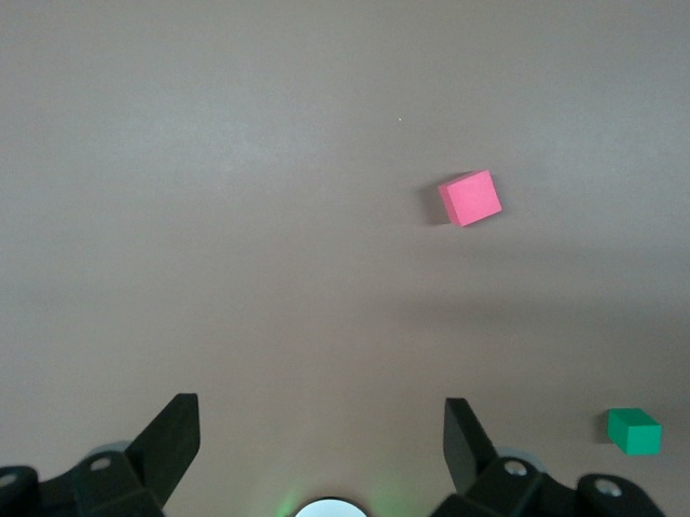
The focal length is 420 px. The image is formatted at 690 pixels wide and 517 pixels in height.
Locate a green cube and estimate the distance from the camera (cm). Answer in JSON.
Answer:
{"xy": [633, 431], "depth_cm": 63.9}

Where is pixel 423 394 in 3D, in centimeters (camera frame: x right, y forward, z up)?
(12.1, 67.8, -21.4)

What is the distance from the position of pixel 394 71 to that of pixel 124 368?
2.053 ft

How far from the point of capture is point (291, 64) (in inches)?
23.13

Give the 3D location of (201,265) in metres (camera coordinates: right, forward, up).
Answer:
(-0.227, 0.644, -0.004)

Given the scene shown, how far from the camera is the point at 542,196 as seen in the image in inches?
24.20

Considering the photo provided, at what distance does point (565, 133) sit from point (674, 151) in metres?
0.16

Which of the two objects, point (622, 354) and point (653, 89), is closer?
point (653, 89)

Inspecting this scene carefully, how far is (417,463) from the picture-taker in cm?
70.2

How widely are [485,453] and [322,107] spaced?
1.841 feet

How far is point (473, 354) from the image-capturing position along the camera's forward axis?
663 mm

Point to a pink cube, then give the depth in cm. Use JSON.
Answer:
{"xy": [470, 198], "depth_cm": 56.4}

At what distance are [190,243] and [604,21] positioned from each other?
0.67m

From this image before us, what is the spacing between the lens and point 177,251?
0.64m

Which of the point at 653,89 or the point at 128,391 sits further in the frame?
the point at 128,391

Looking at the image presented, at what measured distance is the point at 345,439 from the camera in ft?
2.28

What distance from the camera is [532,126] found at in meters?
0.60

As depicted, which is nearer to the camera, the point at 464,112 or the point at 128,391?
the point at 464,112

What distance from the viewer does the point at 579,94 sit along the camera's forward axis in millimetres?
587
